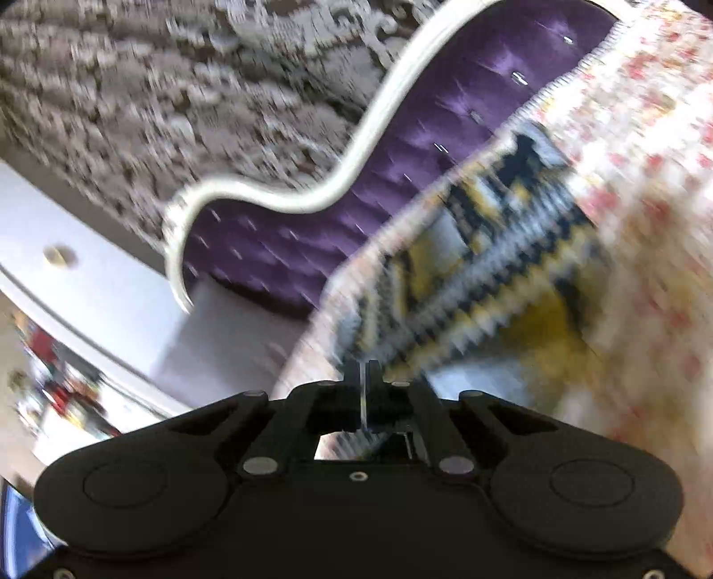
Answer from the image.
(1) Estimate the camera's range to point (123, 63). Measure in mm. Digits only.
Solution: 465
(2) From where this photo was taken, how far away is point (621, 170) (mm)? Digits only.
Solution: 188
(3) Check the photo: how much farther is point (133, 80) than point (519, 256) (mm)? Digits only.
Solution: 248
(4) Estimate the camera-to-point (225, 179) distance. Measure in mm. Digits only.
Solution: 782
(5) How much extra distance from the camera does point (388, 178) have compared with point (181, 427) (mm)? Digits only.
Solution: 507
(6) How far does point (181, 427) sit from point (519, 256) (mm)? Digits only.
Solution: 273
